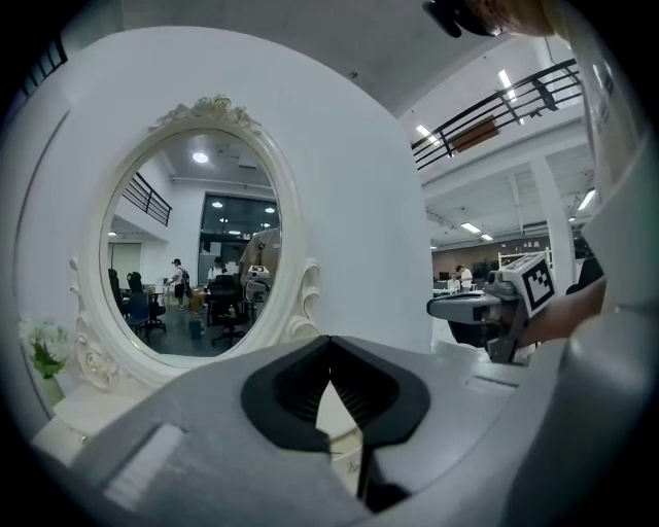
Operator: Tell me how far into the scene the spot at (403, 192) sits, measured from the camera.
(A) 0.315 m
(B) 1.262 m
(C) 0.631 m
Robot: C
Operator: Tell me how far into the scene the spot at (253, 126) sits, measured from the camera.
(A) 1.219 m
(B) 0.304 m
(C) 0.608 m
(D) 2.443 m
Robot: B
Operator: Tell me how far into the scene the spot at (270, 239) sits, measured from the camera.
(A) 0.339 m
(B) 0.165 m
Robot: A
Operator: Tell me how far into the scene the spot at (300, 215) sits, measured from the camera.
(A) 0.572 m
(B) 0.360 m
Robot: B
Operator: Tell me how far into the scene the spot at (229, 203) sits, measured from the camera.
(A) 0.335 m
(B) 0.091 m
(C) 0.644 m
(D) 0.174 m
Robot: A
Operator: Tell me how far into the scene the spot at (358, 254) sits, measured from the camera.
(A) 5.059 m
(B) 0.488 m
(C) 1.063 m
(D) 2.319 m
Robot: B
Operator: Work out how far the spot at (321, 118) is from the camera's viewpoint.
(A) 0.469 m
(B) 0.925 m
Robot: A
